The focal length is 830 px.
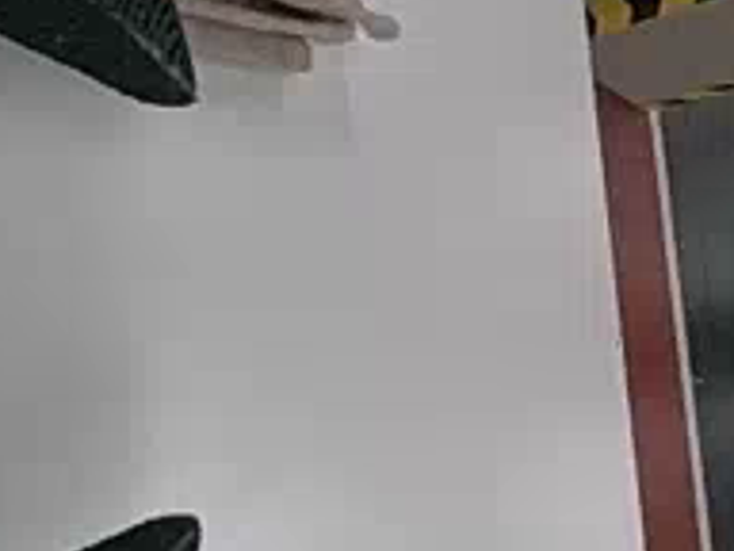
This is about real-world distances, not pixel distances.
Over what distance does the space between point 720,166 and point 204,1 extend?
3922 mm

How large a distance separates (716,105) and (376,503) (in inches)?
160.26

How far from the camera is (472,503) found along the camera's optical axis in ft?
1.202

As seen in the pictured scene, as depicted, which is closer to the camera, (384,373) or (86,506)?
(86,506)

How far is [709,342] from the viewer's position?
323.9 centimetres

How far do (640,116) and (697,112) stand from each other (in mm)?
813

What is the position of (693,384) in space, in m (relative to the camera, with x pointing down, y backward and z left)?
(0.420, -3.031, -1.258)

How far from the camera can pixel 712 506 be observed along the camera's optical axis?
2962 mm

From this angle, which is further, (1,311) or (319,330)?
(319,330)

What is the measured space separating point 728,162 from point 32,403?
13.476ft

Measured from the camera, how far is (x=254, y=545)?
27.9 centimetres

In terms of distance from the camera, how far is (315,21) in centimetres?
31.0

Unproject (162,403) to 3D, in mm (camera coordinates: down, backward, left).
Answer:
(39, -264, 60)

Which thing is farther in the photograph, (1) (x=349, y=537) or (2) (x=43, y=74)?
(1) (x=349, y=537)

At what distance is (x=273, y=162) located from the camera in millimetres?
314

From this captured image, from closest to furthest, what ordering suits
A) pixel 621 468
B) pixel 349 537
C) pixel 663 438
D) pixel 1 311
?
pixel 1 311, pixel 349 537, pixel 621 468, pixel 663 438

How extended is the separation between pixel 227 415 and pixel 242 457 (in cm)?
1.5

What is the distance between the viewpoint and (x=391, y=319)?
0.348 m

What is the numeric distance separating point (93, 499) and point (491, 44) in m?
0.305

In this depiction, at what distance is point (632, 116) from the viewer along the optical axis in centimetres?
290.4

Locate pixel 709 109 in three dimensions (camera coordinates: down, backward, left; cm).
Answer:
(-79.8, -375.6, -162.2)

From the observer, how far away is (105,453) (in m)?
0.248

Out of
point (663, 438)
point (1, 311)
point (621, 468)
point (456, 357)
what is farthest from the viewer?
point (663, 438)
